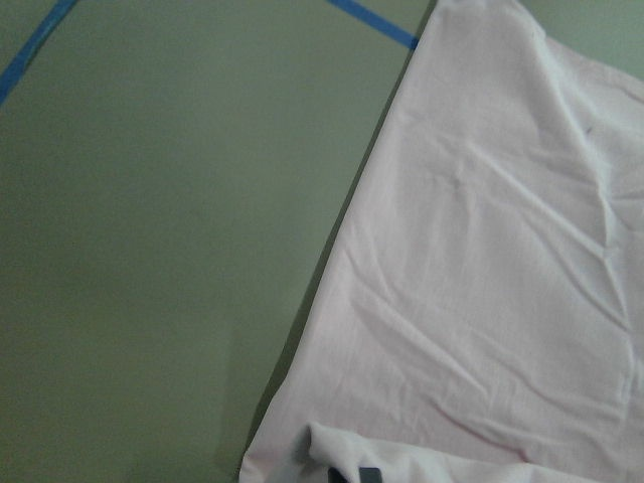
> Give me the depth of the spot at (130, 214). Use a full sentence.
The camera depth at the spot at (130, 214) is 0.269 m.
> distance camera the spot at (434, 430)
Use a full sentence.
The depth of the spot at (434, 430) is 0.271 m.
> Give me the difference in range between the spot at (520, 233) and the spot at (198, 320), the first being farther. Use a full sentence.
Along the optical axis, the spot at (520, 233) lies beyond the spot at (198, 320) by 0.043 m.
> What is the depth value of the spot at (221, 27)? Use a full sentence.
Measured from the camera, the spot at (221, 27) is 0.303 m away.
